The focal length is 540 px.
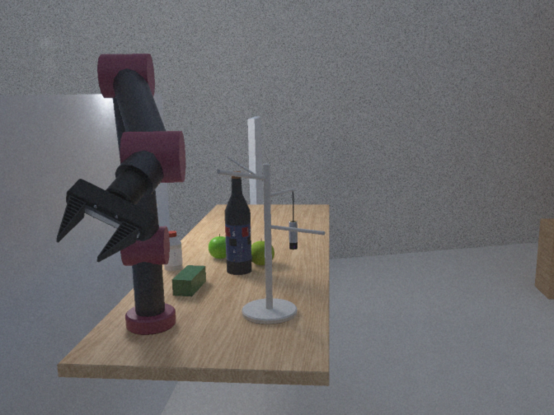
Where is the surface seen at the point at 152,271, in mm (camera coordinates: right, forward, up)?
(-276, 1206, -142)

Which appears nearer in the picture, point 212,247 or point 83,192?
point 83,192

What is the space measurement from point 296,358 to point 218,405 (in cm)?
168.3

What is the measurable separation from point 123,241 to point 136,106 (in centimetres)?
29.4

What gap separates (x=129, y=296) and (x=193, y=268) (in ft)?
0.607

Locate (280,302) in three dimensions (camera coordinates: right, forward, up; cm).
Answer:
(0.9, 134.6, -23.6)

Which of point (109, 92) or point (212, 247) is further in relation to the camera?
point (212, 247)

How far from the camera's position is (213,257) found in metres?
1.748

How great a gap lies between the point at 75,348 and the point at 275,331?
430 millimetres

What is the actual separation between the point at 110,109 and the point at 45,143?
476 millimetres

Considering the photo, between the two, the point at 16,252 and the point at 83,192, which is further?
the point at 16,252

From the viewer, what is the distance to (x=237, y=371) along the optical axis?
105.3 cm

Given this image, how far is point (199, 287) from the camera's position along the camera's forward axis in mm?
1497

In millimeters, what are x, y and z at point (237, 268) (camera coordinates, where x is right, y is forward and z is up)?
(-118, 1593, -178)

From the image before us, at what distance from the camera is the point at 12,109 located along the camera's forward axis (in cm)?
134.9

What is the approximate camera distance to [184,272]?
1.492 metres

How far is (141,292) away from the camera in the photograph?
3.975 ft

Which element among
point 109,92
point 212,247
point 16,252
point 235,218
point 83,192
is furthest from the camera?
point 212,247

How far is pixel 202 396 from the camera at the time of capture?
2691 mm

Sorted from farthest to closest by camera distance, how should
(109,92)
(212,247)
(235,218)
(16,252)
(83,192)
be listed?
(212,247) → (235,218) → (16,252) → (109,92) → (83,192)

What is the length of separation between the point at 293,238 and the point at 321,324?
0.221 metres

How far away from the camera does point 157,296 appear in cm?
122.2

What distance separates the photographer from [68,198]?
2.550 ft
